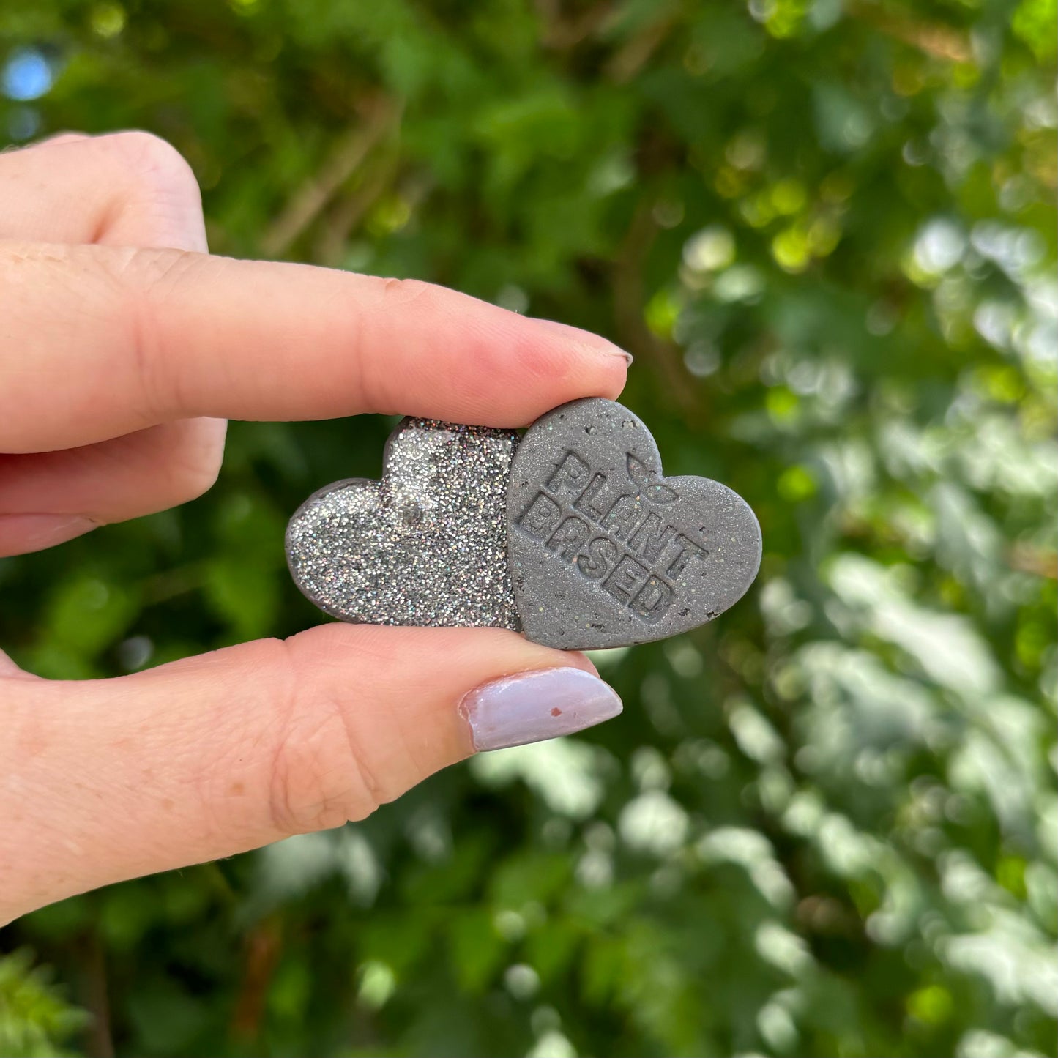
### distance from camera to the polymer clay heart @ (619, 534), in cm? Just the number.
13.9

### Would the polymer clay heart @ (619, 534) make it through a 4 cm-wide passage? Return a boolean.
true

